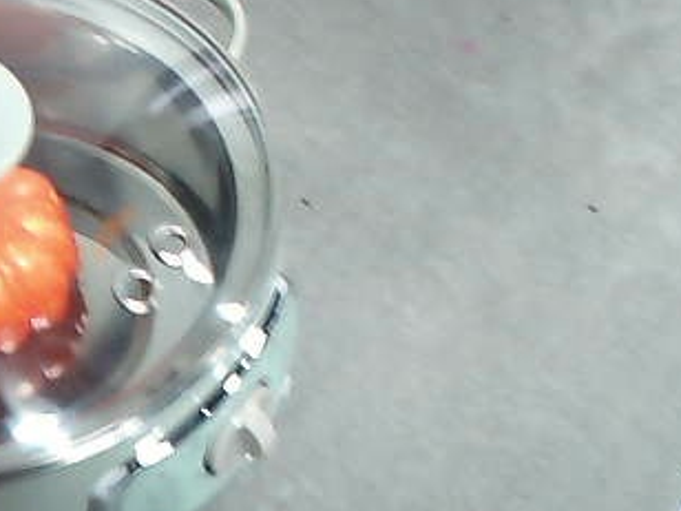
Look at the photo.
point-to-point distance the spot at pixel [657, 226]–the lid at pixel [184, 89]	292 mm
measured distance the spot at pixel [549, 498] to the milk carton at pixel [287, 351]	no milk carton in view
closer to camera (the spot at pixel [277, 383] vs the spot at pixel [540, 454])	the spot at pixel [277, 383]
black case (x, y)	no black case in this image
